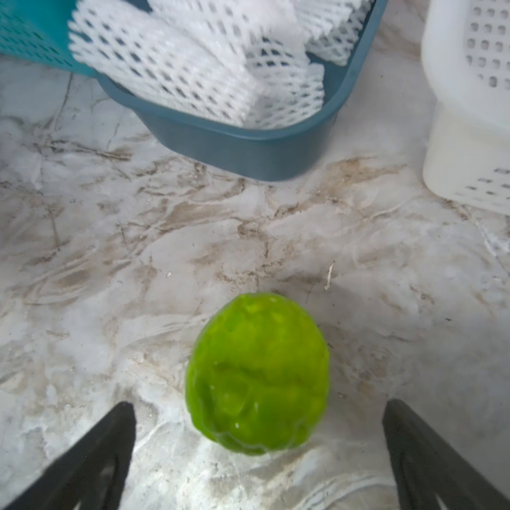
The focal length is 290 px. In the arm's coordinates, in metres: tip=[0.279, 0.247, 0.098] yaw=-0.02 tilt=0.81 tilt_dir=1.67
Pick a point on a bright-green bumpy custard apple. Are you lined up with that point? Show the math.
Bright-green bumpy custard apple: pixel (256, 392)
Where the gripper would land if lowered vertically: (267, 408)
Offset right in the image ≈ -0.005 m
Offset up in the image ≈ 0.005 m
Image right, in the arm's axes = (cos(yaw), sin(yaw)) = (cos(-0.02), sin(-0.02)) = (1.000, -0.020)
Image up, in the arm's axes = (-sin(yaw), cos(yaw)) = (0.020, 1.000)
Move = offset right * image right + offset up * image up = -0.005 * (1.000, -0.020) + 0.005 * (0.020, 1.000) = (-0.005, 0.005) m
Goal = tip + move = (0.279, 0.247) + (-0.005, 0.005) = (0.274, 0.252) m
Length of the move = sqrt((-0.005)^2 + 0.005^2) = 0.007 m
Lined up (within 0.02 m)? 0.007 < 0.02, so yes
